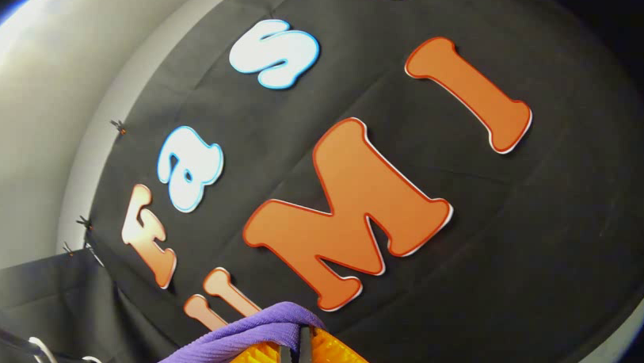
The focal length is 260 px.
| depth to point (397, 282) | 46.4 cm |
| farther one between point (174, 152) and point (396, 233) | point (174, 152) |
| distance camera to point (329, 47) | 51.4 cm |
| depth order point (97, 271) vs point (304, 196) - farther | point (97, 271) |
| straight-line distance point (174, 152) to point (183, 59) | 40.1 cm |
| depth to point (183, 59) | 70.0 cm |
